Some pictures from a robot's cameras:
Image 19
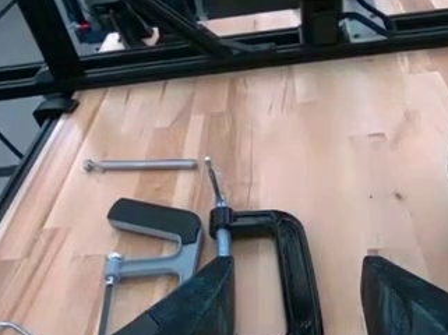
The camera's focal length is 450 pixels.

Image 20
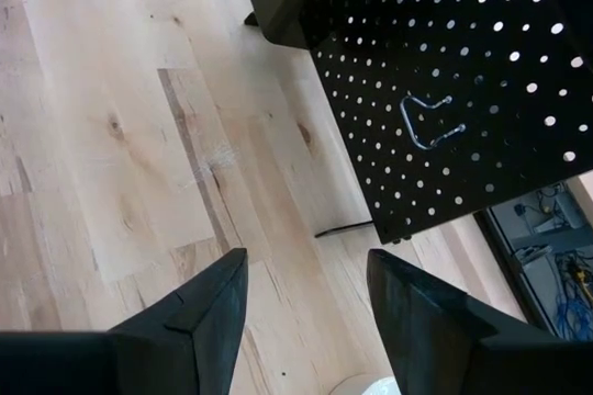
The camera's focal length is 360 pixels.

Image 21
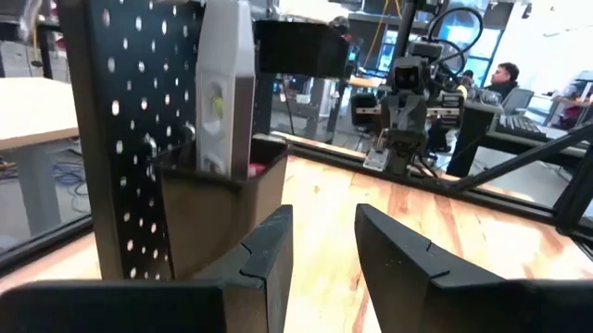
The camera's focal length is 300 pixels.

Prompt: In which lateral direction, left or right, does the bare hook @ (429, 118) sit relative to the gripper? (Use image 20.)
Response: right

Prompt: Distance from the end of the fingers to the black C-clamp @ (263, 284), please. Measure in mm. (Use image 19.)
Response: 261

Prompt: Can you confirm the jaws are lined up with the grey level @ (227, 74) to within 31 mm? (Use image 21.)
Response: no

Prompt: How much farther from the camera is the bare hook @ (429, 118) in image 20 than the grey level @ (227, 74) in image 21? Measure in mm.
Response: 125

